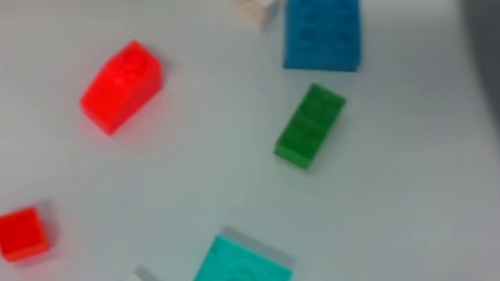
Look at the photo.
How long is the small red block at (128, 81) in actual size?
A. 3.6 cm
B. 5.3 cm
A. 3.6 cm
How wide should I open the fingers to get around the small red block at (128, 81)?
2.2 cm
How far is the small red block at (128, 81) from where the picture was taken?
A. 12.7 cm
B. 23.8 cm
B. 23.8 cm
